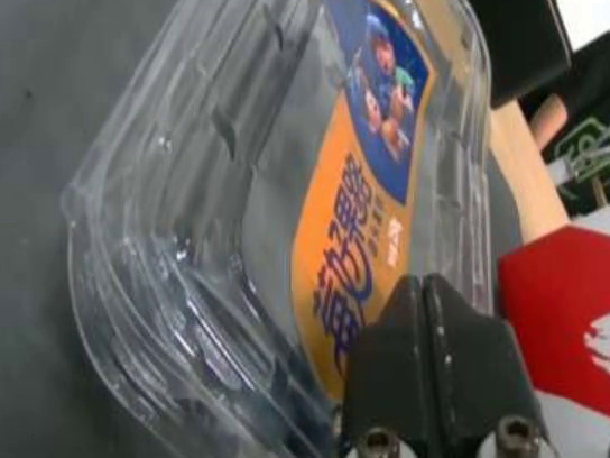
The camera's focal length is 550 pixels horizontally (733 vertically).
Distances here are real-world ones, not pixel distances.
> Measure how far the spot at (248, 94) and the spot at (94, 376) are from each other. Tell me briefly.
7.4 centimeters or so.
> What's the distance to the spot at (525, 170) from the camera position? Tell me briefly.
Close to 56.0 centimeters.
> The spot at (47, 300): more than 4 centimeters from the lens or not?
yes
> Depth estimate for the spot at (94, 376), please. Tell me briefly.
It's roughly 10.2 centimeters from the lens.
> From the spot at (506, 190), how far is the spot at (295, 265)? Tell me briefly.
~34.0 centimeters
